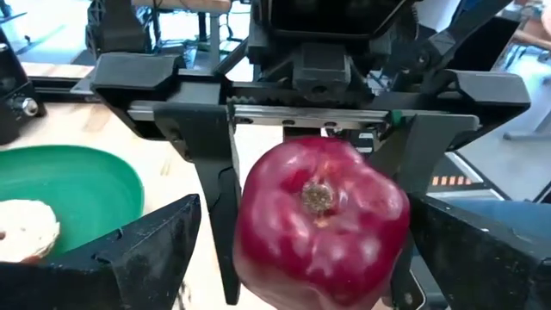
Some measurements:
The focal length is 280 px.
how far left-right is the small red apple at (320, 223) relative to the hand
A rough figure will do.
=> right by 3mm
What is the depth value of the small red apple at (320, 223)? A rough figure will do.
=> 84mm
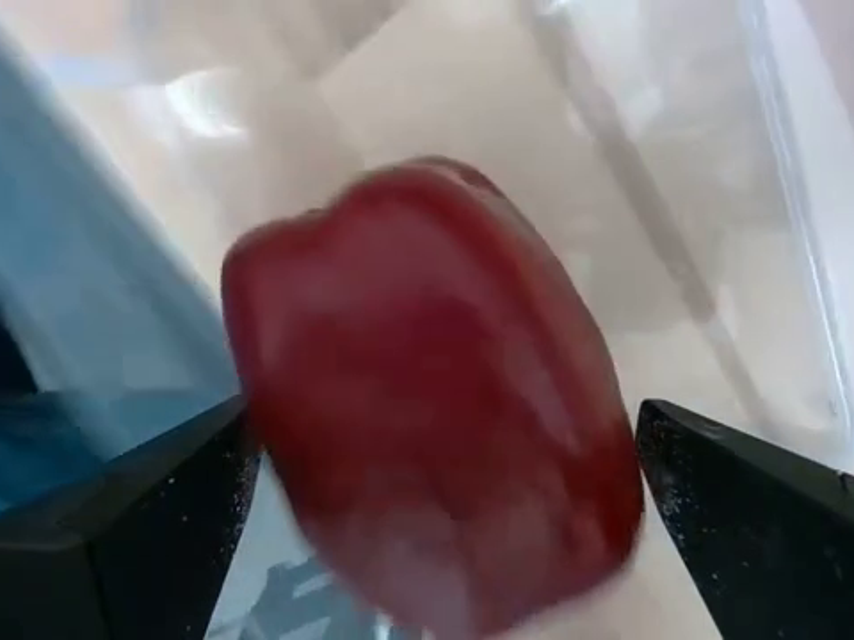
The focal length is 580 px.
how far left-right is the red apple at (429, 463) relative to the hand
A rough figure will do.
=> left by 6mm
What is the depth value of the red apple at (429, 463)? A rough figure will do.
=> 92mm
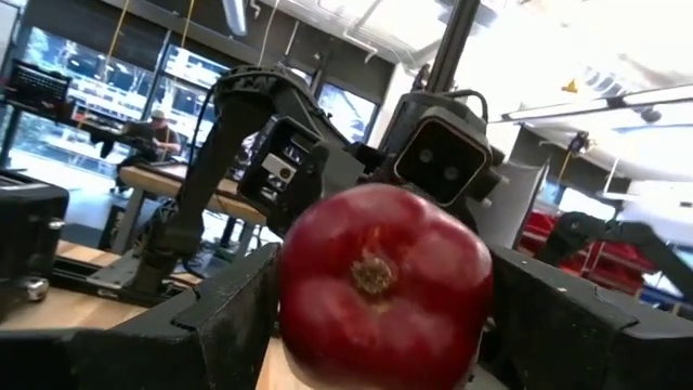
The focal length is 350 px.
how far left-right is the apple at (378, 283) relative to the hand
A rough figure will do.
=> left by 3mm
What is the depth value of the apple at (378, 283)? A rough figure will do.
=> 83mm
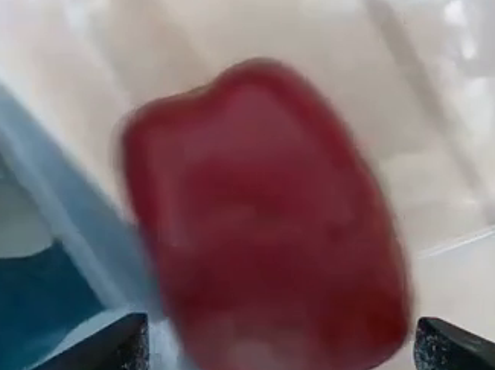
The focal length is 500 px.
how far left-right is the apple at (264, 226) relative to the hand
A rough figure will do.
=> left by 6mm
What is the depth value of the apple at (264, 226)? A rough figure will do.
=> 100mm
